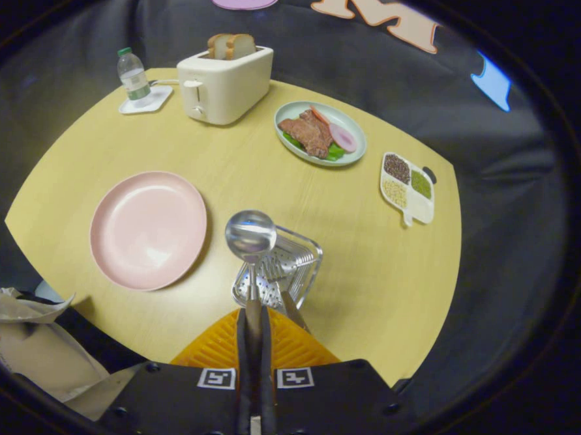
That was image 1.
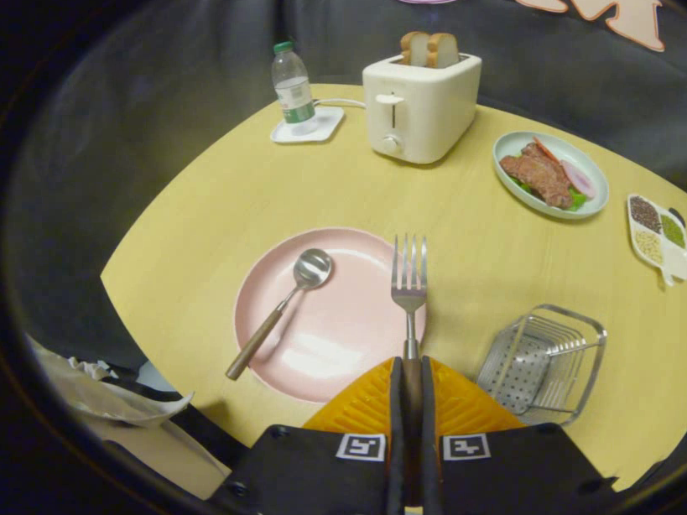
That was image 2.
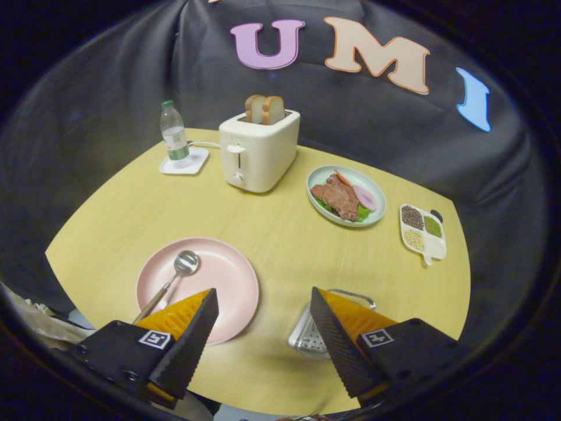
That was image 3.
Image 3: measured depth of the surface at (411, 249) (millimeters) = 355
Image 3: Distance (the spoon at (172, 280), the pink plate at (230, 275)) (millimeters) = 104
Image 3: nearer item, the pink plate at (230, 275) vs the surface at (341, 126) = pink plate at (230, 275)
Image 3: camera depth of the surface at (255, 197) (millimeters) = 440
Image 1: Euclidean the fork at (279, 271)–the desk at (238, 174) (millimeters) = 208
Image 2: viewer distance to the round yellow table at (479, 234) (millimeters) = 319
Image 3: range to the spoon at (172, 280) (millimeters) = 265
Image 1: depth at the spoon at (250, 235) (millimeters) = 176
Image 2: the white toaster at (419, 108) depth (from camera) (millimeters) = 294
